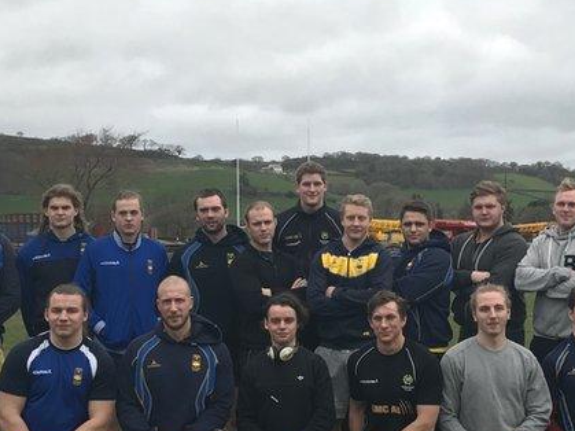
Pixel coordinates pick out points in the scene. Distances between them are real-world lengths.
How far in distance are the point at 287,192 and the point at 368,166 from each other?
32.5 metres

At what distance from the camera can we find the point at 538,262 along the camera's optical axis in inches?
215

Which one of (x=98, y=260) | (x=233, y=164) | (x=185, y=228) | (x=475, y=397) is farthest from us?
(x=233, y=164)

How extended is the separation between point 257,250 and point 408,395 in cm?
148

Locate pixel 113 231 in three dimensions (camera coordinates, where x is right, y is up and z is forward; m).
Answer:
(-1.08, -0.11, 5.80)

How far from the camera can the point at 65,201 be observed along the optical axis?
19.1 ft

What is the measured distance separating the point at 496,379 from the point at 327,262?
1256 mm

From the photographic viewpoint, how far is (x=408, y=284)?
5348mm

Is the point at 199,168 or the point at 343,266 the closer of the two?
the point at 343,266

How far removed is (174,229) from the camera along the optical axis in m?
24.9

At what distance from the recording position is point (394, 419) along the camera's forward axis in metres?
4.70

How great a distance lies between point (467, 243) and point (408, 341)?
1157 millimetres

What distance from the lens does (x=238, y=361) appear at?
18.6 feet

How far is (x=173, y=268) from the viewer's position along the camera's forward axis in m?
5.73

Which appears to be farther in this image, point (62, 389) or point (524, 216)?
point (524, 216)

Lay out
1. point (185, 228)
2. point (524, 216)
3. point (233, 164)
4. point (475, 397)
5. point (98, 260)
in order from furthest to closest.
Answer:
point (233, 164)
point (524, 216)
point (185, 228)
point (98, 260)
point (475, 397)

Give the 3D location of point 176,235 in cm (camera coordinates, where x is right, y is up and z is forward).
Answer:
(-281, -53, 2353)

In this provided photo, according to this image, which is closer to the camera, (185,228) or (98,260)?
(98,260)

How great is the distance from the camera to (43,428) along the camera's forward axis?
15.8 ft

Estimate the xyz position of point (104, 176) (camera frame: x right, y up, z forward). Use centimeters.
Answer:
(-1011, 213, 5198)

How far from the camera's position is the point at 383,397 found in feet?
15.4

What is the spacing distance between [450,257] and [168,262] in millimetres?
1780

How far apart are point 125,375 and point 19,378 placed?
0.53 meters
